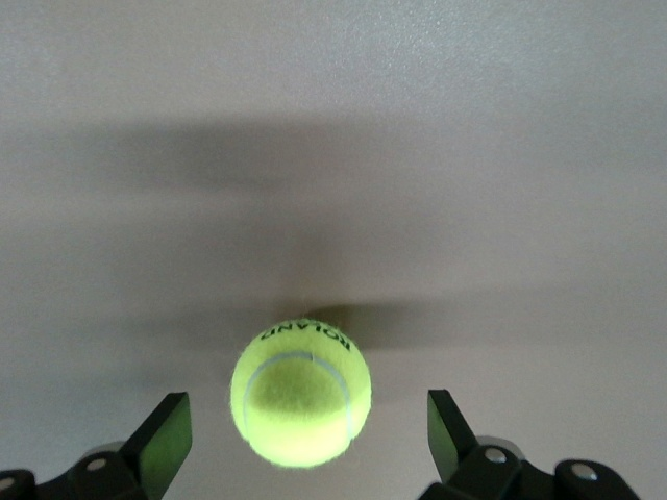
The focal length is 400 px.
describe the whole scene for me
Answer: A yellow-green tennis ball sits on a plain greyish surface, between two black gripper fingers that come in from the bottom corners. The ball is brightly lit and has dark lettering near its top, and soft shadows spread across the surface. Nothing else is on the surface in view.
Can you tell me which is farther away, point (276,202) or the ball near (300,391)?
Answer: Point (276,202)
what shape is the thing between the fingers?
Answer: It's round, a sphere.
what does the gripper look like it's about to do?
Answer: It looks like it's lining up to grasp the tennis ball between its fingers.
